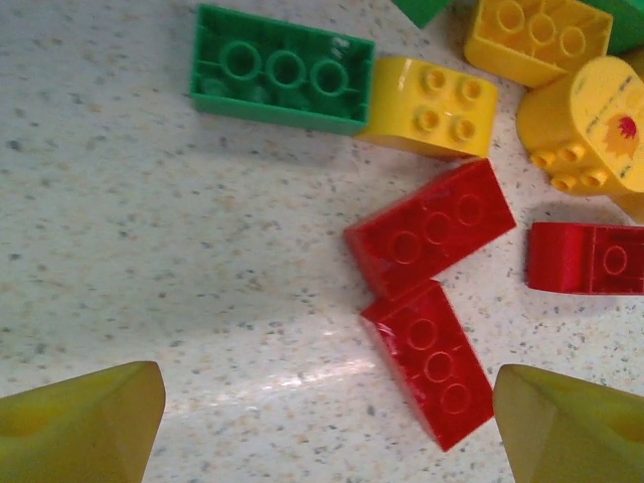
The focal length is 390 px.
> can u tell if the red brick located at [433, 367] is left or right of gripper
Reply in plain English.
Measured against the claw, the red brick located at [433, 367] lies right.
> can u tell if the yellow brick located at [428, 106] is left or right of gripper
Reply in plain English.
Measured against the claw, the yellow brick located at [428, 106] lies right.
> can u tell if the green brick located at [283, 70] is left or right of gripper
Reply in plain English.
Measured against the claw, the green brick located at [283, 70] lies left.
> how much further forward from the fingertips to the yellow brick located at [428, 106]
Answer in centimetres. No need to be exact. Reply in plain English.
The yellow brick located at [428, 106] lies ahead of the gripper tips, along the gripper axis, by 10 cm.
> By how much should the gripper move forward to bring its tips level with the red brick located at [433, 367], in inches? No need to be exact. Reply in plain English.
To be level with the red brick located at [433, 367], the gripper must still advance 2 in.
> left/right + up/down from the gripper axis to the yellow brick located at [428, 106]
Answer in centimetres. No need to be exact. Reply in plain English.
To line the gripper up with the yellow brick located at [428, 106] in its own frame, it should move 4 cm right and 5 cm up.
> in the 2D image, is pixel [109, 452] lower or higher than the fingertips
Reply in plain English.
Pixel [109, 452] is lower in the 2D image.
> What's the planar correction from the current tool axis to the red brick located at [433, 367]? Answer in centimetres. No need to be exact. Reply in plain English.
To center the red brick located at [433, 367] on the tool axis, the gripper moves 4 cm right and 4 cm down.
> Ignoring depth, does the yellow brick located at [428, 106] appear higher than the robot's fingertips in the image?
Yes.
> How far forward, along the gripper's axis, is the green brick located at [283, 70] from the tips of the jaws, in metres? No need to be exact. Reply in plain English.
Moving straight along its axis, the tool tip reaches the level of the green brick located at [283, 70] after 0.09 m.
